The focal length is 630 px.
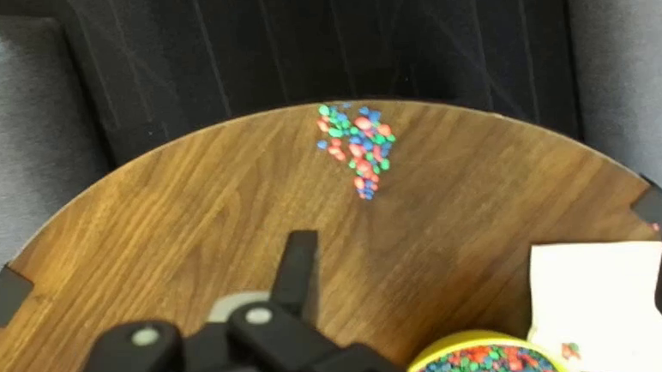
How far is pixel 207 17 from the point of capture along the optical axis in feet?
4.684

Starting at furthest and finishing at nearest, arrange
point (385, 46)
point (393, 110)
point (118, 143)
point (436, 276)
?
point (118, 143) → point (385, 46) → point (436, 276) → point (393, 110)

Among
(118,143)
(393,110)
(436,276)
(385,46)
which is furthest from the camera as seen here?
(118,143)

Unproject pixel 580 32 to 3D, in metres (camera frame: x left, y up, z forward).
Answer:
(-0.425, 0.262, 1.046)

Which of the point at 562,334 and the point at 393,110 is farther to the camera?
the point at 562,334

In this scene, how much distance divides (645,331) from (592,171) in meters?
0.143

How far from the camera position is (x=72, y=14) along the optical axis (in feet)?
4.737

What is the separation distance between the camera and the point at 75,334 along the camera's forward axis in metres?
0.534

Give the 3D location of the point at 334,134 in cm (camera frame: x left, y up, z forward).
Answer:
(-0.3, 3.9, 47.6)

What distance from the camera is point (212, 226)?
500mm

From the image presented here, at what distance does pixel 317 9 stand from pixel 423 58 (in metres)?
0.261

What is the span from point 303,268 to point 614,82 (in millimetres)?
999

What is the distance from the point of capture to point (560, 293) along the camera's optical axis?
50.0 cm

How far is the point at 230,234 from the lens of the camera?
0.502 meters

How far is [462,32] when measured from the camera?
139.7 cm

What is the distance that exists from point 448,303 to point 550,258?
9.1 centimetres

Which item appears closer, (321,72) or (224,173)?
(224,173)

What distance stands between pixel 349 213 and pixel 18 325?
0.289m

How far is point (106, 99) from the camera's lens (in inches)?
58.56

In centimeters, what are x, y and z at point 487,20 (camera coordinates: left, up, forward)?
(-35.0, 37.1, 138.6)

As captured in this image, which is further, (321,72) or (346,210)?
(321,72)

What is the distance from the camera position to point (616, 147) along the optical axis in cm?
102.2

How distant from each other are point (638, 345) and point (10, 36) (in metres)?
1.174
